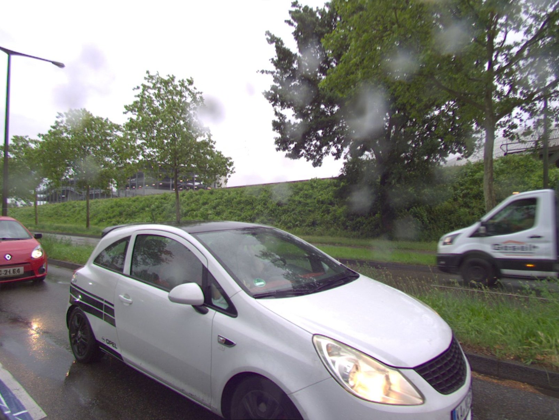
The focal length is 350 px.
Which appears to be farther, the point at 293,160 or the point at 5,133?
the point at 293,160

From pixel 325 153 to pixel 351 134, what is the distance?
186 inches

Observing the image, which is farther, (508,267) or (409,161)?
(409,161)

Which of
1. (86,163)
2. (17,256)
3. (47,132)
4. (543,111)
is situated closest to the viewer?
(17,256)

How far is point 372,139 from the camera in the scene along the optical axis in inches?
810

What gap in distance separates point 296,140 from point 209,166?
5.70 m

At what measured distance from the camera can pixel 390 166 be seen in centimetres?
2160

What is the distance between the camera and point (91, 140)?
31.2m

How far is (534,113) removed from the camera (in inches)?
497

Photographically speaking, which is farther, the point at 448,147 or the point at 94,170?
the point at 94,170

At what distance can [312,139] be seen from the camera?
25.8m

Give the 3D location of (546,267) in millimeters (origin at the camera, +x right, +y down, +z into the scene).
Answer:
(5472, 1151, 7342)

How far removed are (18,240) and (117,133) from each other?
29.3 meters

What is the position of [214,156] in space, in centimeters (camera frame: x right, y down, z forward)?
(-422, -334, 2236)

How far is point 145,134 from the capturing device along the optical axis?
23.8 m

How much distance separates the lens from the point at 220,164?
2379 centimetres

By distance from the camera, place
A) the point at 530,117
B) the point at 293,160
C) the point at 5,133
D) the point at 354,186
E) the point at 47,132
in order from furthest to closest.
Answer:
the point at 47,132 → the point at 293,160 → the point at 354,186 → the point at 5,133 → the point at 530,117

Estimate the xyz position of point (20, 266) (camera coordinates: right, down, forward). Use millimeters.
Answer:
(-5337, 1133, 6999)

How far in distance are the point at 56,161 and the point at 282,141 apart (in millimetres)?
21399

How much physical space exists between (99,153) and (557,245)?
33348mm

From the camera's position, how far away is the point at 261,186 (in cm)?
4243

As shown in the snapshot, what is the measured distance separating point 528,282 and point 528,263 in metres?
0.39

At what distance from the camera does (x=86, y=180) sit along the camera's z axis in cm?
3267
